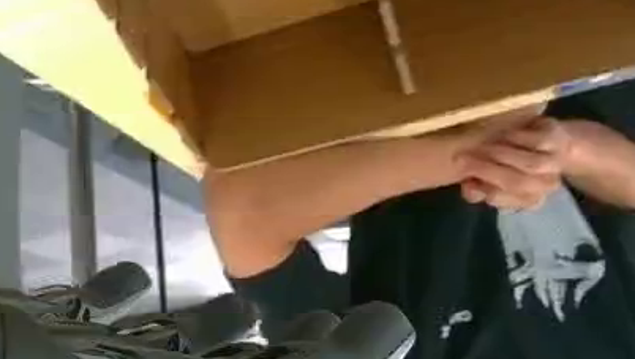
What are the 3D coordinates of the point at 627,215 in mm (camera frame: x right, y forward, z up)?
(384, 933, -45)

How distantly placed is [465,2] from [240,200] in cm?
39.1

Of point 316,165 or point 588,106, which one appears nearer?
point 316,165

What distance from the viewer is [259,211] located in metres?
0.65

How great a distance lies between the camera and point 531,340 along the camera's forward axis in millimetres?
852

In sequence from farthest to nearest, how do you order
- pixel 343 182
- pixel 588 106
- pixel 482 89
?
1. pixel 588 106
2. pixel 343 182
3. pixel 482 89

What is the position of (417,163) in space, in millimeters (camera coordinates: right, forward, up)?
(91, 668, 15)

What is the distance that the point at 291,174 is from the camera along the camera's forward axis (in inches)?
25.70

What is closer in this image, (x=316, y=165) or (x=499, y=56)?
(x=499, y=56)

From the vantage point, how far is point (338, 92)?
0.30 metres

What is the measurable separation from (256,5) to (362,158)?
0.37 m

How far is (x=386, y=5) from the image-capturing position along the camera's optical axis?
25.3cm

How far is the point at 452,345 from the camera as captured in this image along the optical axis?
83.5cm

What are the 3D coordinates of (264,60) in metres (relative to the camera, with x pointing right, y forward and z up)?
(-0.025, 0.312, 0.054)

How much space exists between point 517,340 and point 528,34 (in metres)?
0.63

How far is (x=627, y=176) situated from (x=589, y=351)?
8.59 inches

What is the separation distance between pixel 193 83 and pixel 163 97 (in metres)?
0.04

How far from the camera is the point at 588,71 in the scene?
0.28 metres

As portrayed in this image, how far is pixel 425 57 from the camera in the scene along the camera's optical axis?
293 mm

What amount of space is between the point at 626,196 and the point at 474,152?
0.35m

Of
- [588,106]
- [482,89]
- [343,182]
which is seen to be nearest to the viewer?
[482,89]

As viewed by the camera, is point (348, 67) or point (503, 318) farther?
point (503, 318)

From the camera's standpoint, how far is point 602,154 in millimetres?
872
